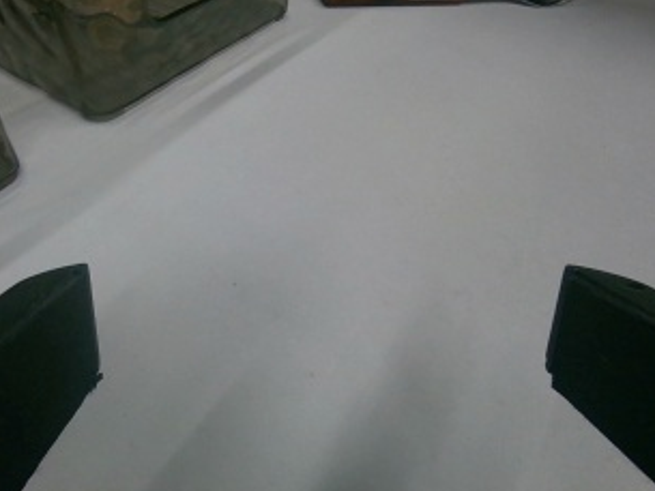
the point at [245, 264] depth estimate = 162 millimetres
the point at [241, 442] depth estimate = 125 millimetres
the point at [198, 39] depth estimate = 222 millimetres
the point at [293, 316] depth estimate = 153 millimetres
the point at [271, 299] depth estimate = 155 millimetres
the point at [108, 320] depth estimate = 140 millimetres
